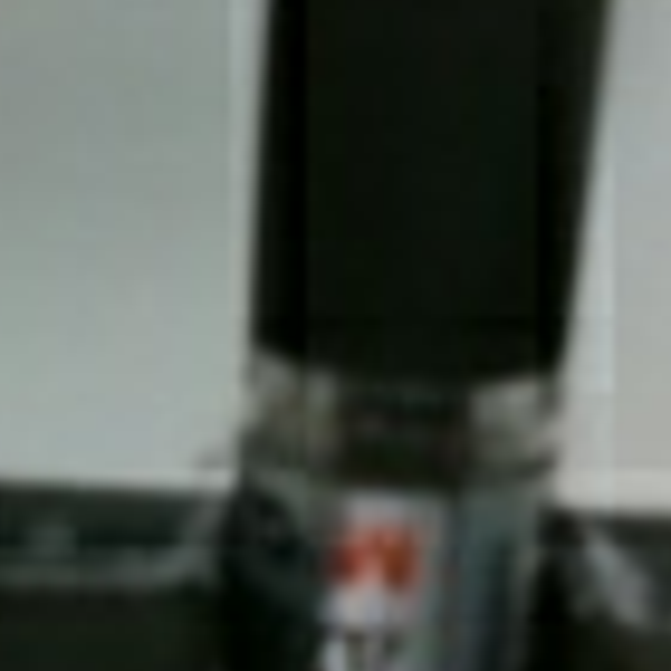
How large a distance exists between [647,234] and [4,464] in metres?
0.096

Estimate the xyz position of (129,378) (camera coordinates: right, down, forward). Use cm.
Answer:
(-2.9, 0.6, 20.5)

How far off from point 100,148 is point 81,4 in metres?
0.018

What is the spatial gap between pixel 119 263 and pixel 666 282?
0.074 meters

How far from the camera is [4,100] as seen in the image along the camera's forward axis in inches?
7.45

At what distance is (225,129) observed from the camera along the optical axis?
19.1 cm

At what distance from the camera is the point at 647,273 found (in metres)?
0.198

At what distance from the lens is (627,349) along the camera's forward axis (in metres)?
0.202

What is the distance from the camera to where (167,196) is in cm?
19.4

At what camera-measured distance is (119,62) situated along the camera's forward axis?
0.187 metres

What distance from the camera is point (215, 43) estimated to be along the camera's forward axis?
0.186 metres

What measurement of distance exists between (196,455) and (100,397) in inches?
0.64

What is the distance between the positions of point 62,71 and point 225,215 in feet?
0.091

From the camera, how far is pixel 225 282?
199mm

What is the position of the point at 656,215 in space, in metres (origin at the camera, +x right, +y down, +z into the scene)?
(0.043, -0.016, 0.195)

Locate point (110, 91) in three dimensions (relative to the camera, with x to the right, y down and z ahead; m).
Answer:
(-0.029, -0.031, 0.189)

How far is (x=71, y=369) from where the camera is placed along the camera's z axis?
8.03 inches
